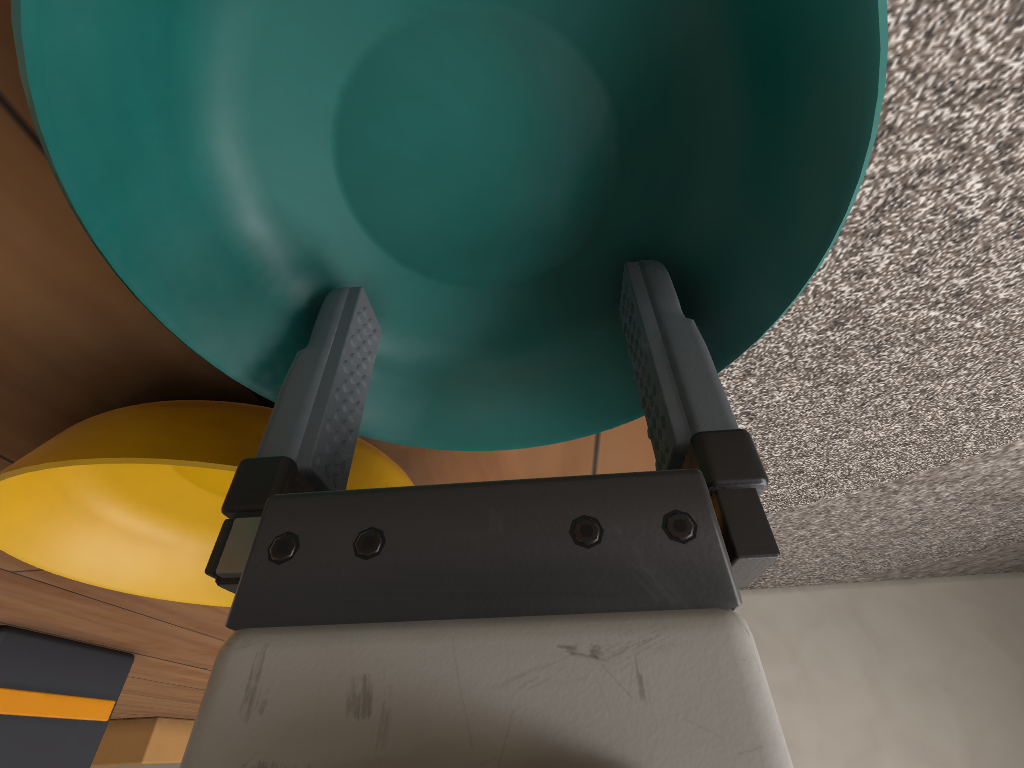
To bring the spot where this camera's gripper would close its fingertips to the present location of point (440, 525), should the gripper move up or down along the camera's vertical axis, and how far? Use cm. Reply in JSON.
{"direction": "down", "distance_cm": 4.5}

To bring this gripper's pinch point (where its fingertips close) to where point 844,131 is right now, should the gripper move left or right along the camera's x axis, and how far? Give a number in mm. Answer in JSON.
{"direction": "right", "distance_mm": 59}

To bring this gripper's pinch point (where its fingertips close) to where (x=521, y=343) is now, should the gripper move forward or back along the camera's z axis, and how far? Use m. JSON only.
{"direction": "forward", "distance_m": 0.022}

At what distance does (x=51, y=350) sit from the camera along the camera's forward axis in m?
0.16

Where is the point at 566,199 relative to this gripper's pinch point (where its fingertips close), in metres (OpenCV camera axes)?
(0.019, -0.024, -0.008)

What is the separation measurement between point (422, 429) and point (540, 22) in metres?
0.10

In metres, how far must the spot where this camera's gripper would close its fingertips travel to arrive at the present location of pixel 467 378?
0.03

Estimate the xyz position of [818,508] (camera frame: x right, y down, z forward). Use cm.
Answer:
(156.4, 63.5, 235.6)

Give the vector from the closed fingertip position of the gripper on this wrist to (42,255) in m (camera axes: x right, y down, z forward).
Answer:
(-0.132, -0.013, 0.006)

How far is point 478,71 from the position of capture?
0.317 feet

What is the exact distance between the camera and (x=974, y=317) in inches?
51.75

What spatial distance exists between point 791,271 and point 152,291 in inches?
5.23

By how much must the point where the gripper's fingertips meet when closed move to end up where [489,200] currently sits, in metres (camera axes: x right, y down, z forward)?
(-0.001, -0.023, -0.009)

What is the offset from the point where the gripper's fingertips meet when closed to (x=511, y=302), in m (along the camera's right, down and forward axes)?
(0.005, -0.001, 0.015)

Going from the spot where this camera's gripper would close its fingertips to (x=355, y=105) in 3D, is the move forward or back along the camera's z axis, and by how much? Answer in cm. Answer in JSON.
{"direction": "back", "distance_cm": 2.8}

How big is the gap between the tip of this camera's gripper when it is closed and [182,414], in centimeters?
11.2

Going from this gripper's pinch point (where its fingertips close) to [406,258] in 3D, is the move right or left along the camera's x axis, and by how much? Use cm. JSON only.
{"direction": "left", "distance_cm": 2.5}

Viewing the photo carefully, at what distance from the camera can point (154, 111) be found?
0.08m

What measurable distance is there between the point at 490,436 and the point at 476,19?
103 millimetres

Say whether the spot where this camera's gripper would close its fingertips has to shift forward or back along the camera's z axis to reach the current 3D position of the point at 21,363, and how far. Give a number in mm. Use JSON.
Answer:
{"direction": "forward", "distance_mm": 41}
